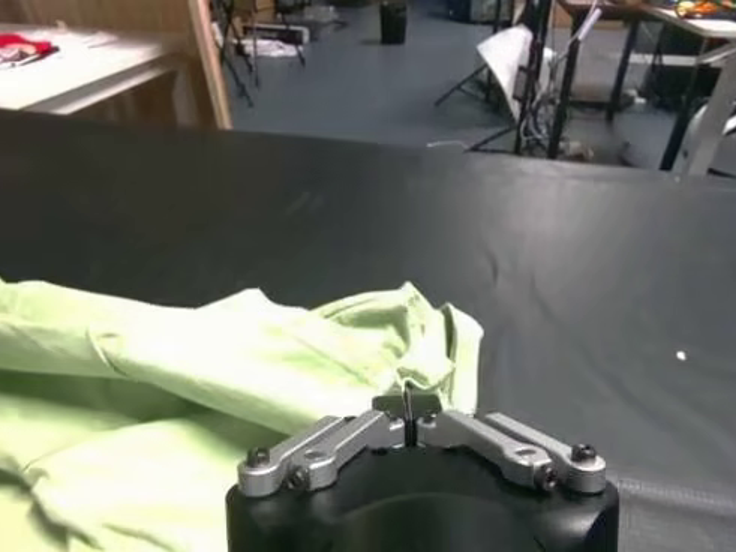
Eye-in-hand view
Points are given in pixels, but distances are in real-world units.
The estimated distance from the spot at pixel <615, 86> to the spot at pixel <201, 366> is 3.45 m.
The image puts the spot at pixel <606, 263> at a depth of 0.38 m.
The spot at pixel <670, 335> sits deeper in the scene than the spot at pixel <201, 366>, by 0.07 m.
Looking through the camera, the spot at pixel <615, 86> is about 3.04 m away.
